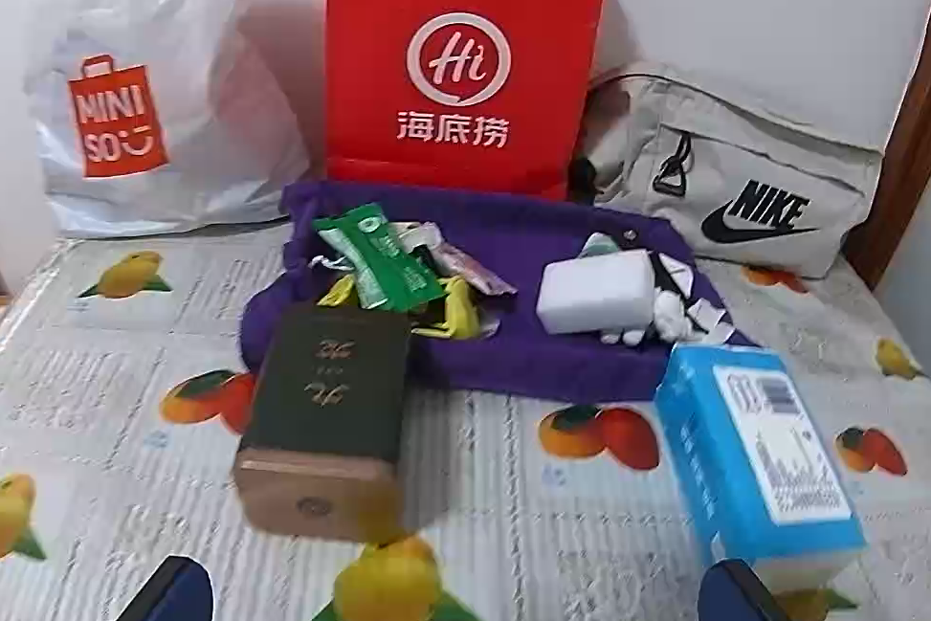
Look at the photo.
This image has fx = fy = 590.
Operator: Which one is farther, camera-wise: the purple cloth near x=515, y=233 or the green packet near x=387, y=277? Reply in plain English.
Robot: The purple cloth, I'd say.
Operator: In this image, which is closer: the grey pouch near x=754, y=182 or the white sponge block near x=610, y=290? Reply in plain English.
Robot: Should be the white sponge block.
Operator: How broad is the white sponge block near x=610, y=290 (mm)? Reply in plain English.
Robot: That'd be about 54 millimeters.
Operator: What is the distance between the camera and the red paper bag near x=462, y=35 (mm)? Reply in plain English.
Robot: That's 418 millimeters.
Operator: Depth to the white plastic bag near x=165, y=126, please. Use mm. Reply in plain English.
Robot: 378 millimeters from the camera.
